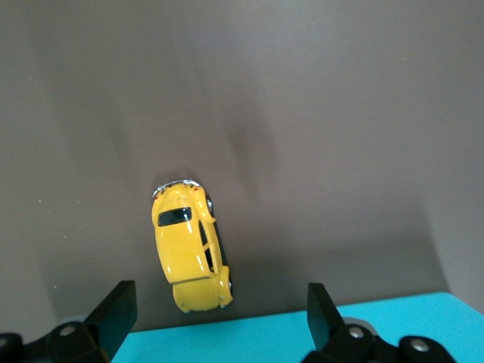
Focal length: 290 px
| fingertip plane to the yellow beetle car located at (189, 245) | 5 cm. |
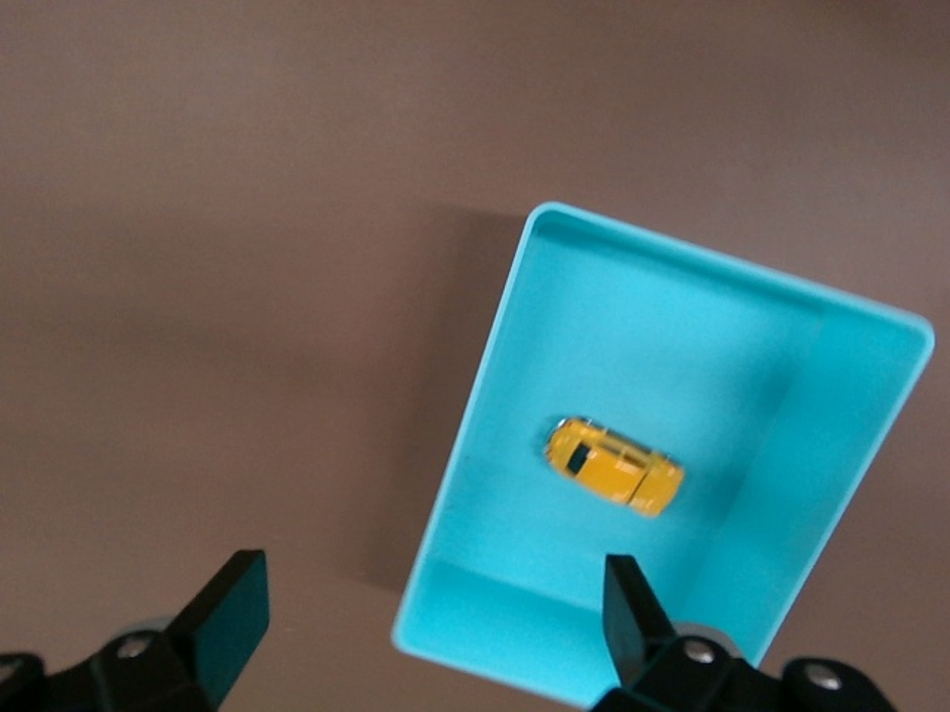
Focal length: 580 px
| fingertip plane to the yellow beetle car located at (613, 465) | 26 cm. |
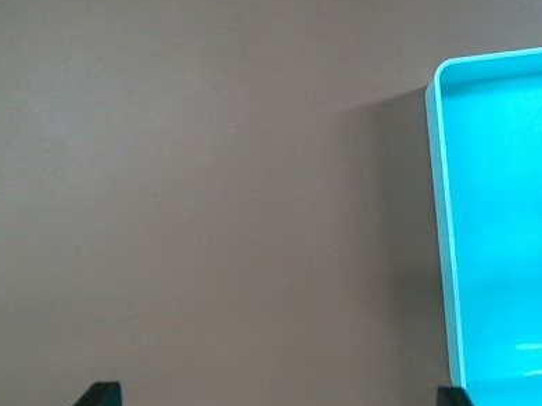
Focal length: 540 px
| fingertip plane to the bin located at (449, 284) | 30 cm. |
